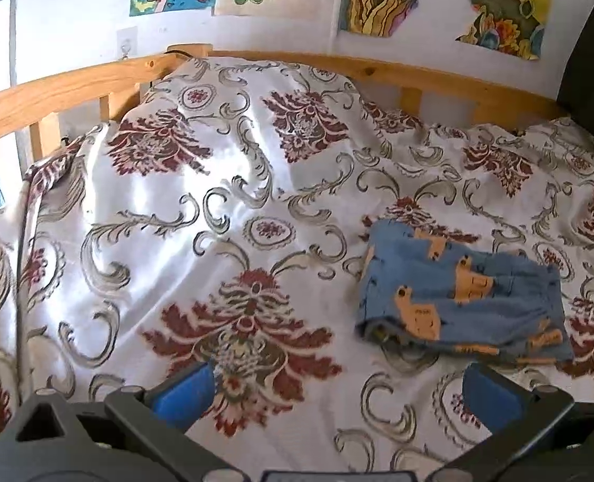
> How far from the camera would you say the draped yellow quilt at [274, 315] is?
not found
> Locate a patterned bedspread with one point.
[209, 243]
